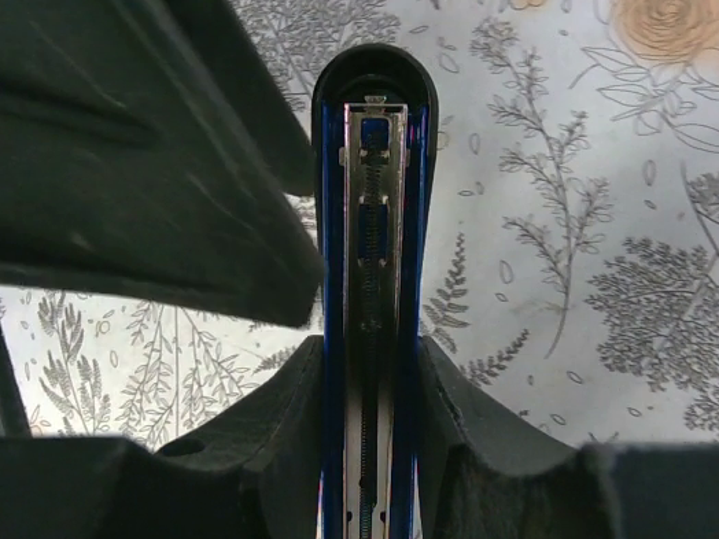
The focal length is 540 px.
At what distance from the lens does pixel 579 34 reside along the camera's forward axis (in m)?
0.198

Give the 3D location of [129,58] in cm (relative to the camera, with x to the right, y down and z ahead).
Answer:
(-2.9, -2.7, 7.0)

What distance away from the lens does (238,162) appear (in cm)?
7.7

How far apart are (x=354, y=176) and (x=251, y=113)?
0.223ft

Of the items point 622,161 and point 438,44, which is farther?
point 438,44

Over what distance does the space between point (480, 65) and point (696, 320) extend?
0.121 meters

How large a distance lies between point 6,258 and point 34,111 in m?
0.020

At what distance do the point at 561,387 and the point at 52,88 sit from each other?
0.170 meters

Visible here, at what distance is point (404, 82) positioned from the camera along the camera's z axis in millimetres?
114

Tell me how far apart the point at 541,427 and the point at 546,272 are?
5.4 cm

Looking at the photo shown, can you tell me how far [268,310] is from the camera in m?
0.087

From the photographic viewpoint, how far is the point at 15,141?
7.0 centimetres

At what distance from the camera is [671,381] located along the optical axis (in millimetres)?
171

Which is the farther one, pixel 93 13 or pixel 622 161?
pixel 622 161

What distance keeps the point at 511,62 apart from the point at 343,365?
0.477ft

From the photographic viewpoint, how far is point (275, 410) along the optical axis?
9.1cm

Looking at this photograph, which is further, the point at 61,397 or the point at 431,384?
the point at 61,397

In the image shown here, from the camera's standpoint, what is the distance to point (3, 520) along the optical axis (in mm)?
31

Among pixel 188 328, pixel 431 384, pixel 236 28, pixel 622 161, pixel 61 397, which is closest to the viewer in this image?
pixel 431 384

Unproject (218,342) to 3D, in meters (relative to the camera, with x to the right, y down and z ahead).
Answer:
(-0.061, 0.032, 0.235)

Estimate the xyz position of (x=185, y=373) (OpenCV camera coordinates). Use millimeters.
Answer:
(-77, 46, 239)

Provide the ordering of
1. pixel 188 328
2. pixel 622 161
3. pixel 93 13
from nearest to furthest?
pixel 93 13 < pixel 622 161 < pixel 188 328

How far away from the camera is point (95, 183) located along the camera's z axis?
74 mm
